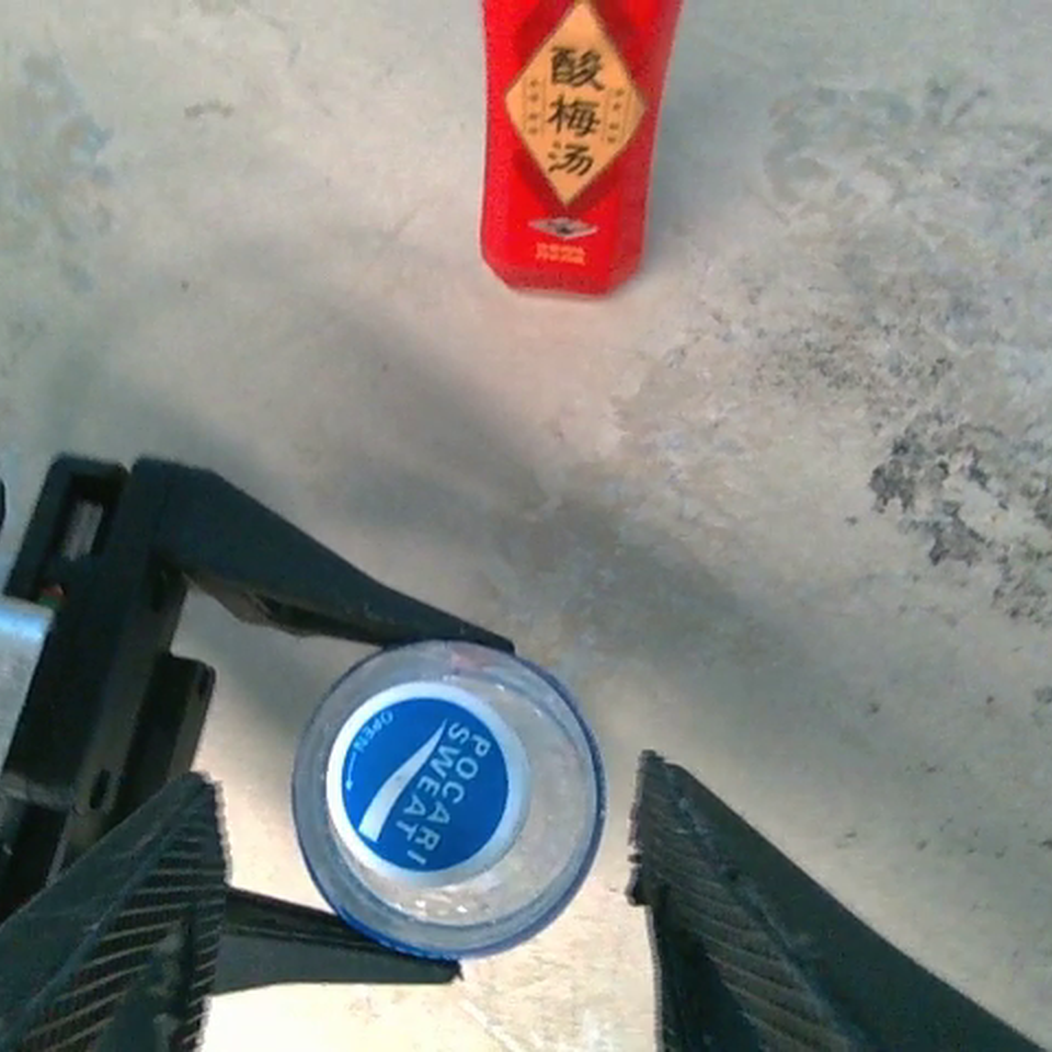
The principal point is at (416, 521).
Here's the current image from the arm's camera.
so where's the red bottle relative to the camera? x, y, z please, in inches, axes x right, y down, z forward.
1.7, -5.0, 9.3
